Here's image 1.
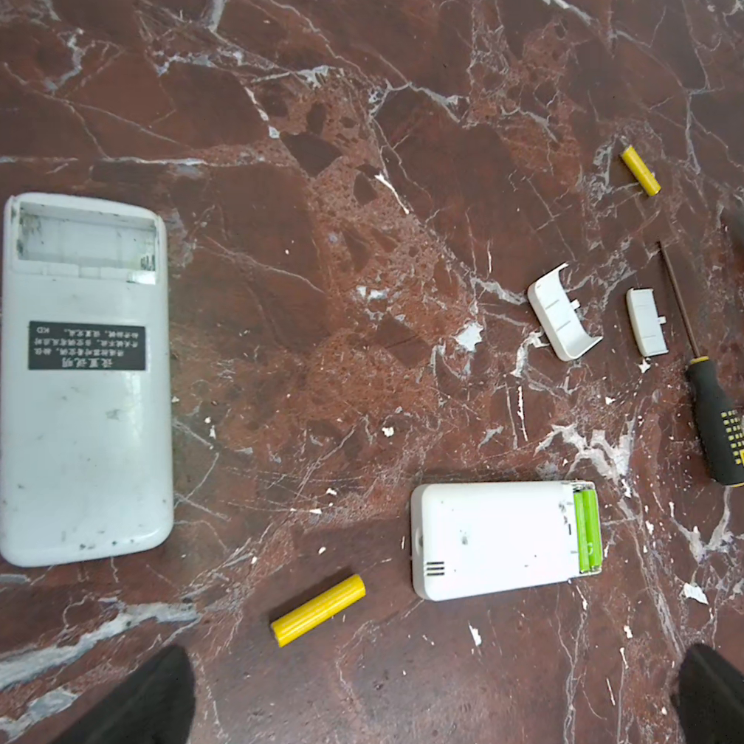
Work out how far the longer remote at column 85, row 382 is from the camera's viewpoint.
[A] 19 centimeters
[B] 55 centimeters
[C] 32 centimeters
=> A
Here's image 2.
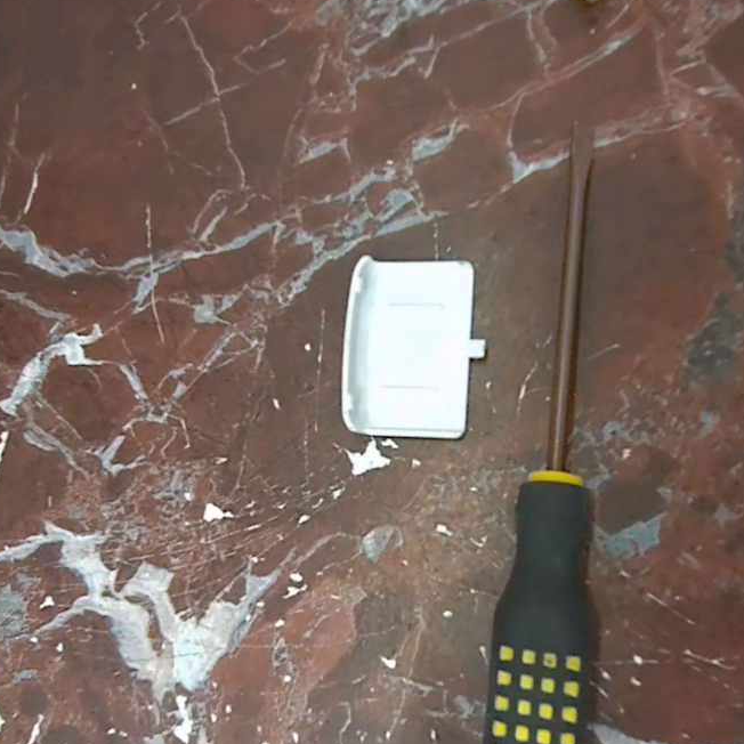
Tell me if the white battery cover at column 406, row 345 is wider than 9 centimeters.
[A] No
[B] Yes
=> A
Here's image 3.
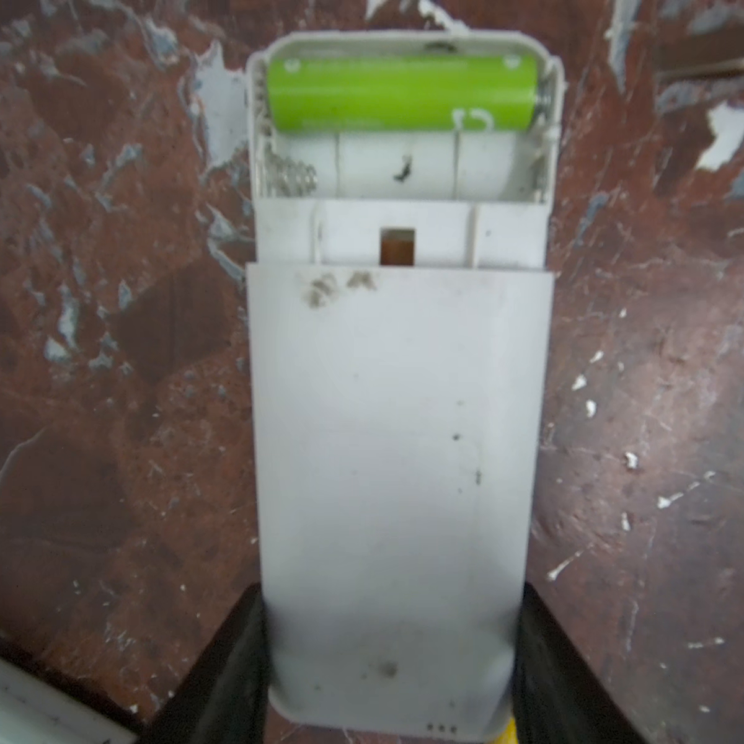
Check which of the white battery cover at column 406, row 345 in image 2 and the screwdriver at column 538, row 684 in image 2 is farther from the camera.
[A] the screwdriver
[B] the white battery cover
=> B
